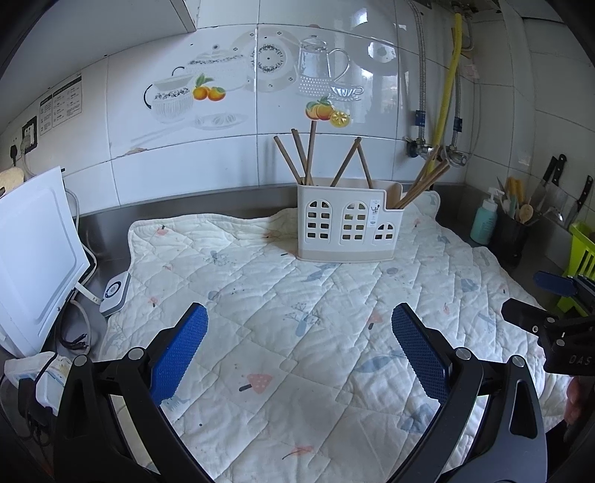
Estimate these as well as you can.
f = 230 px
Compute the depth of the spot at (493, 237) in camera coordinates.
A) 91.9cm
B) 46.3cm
B
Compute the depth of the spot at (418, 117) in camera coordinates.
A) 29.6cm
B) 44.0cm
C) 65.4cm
B
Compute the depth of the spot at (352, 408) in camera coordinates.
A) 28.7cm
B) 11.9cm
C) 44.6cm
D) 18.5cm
D
